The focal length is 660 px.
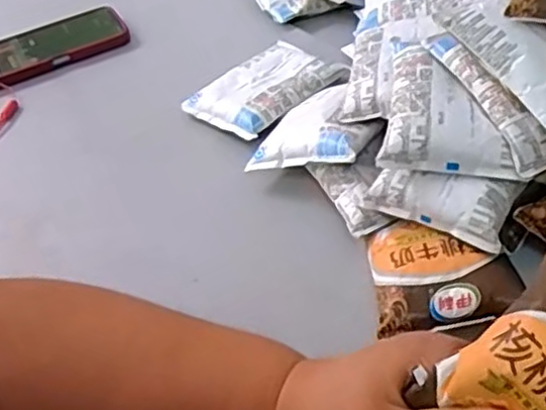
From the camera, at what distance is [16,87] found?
68.8 cm

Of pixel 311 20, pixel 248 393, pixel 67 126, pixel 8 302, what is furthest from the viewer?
pixel 311 20

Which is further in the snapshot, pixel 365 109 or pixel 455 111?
pixel 365 109

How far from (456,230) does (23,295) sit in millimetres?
259

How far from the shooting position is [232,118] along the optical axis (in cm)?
56.8

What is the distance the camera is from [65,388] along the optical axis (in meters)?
0.341

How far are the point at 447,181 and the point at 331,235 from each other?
0.316 ft

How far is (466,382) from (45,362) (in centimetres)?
20.7

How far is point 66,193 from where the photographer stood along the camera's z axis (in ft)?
1.911

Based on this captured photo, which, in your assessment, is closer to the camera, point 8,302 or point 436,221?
point 8,302

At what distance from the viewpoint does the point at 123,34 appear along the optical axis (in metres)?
0.717

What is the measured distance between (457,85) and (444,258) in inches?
4.75

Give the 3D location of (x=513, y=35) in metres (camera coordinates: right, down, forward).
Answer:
(0.155, -0.109, 0.416)

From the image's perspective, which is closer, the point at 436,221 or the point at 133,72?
the point at 436,221

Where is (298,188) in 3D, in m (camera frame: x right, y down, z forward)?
(0.020, -0.013, 0.522)

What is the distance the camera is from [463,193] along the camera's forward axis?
0.417 m

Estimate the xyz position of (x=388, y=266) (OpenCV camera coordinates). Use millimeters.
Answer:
(75, 40, 429)

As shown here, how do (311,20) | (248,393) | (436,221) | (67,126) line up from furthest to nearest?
(311,20), (67,126), (436,221), (248,393)

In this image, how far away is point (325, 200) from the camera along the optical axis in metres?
0.503

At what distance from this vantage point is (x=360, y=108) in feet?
1.617

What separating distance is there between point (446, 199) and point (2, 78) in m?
0.489

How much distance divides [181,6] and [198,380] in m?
0.567

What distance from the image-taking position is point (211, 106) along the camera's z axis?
58.8 cm
